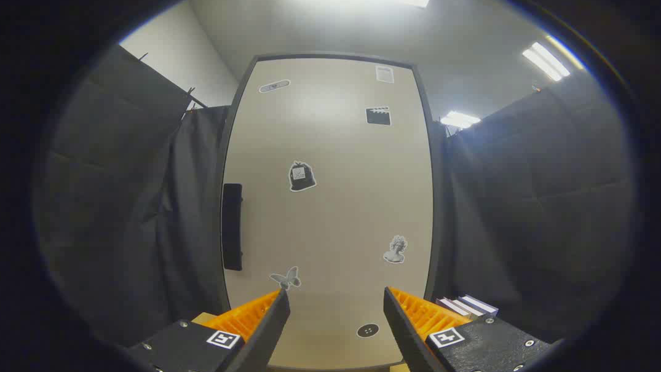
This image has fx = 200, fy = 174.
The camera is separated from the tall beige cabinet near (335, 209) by 29 cm.
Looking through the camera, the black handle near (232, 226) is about 26 cm away.
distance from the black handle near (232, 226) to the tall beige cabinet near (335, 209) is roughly 15 cm
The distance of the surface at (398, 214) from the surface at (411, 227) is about 3 cm.
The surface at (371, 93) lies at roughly 32 cm from the camera.
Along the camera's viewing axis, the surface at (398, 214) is 29 cm out.
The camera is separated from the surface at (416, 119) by 32 cm.
